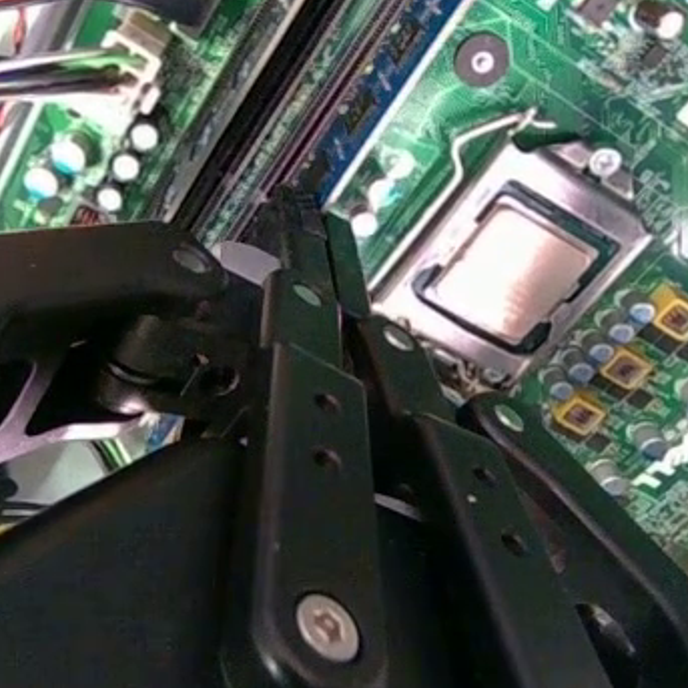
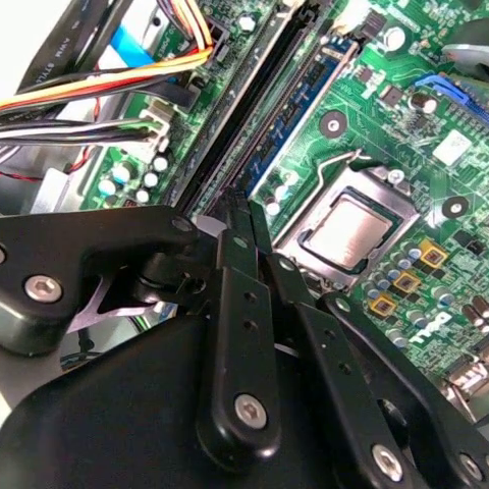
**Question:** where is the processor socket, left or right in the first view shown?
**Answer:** right

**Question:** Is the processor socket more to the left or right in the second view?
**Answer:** right

